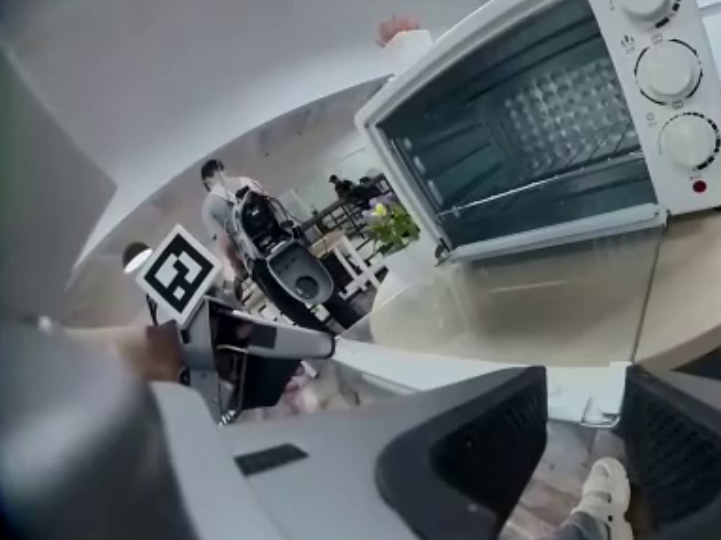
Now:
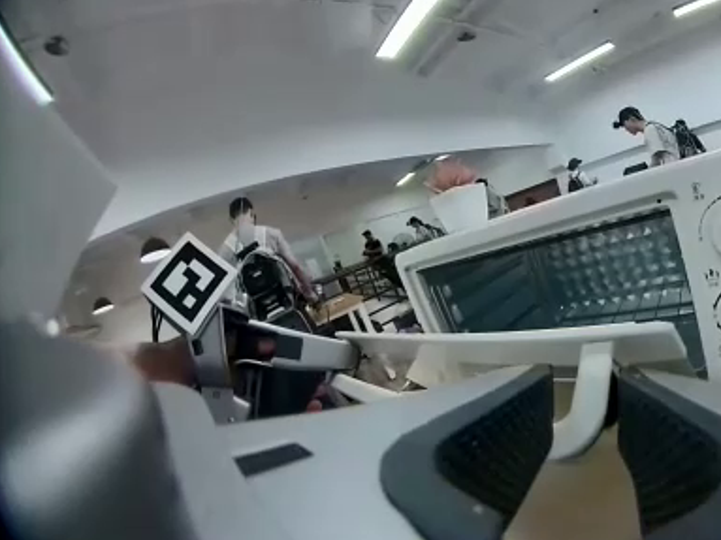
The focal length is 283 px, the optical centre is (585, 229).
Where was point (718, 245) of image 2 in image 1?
[627, 7]
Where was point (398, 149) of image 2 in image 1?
[349, 78]
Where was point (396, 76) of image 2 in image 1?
[336, 1]
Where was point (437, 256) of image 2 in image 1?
[389, 100]
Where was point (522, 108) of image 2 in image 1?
hidden
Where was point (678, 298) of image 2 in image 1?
[633, 140]
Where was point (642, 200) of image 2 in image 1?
out of view
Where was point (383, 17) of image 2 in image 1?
out of view
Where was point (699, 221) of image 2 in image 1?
out of view
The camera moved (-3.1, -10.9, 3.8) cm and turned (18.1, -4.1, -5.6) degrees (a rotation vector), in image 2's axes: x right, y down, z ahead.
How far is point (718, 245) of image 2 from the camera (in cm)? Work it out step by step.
Same point in image 1: (627, 7)
Lens distortion: too large to triangulate
Estimated depth ≈ 18.4 cm
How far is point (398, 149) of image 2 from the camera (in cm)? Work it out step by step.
Same point in image 1: (349, 78)
Lens distortion: too large to triangulate
Estimated depth ≈ 324.3 cm
